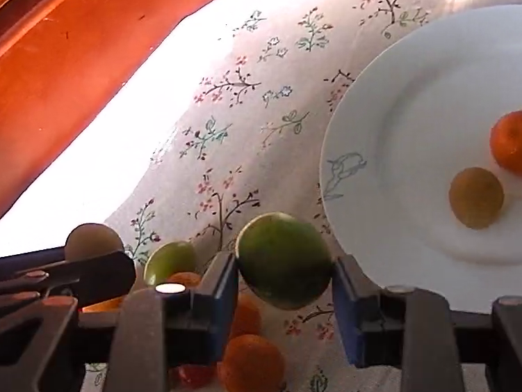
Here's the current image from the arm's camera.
Suppose the small orange at (518, 136) gets towed away from the green fruit at (283, 255). Which side of the small orange at (518, 136) is at the back, right or left?
left
From the viewpoint of someone facing the lens, which side is the small orange at (518, 136) on when compared to the green fruit at (283, 255), right or left?
left
Suppose a cable pulls the green fruit at (283, 255) and the small orange at (518, 136) toward the lens at the same speed. Does the green fruit at (283, 255) arrive first?
yes
Trimming the image upward from its lower edge, which of the green fruit at (283, 255) or the small orange at (518, 136) is the last to be trimmed off?
the small orange
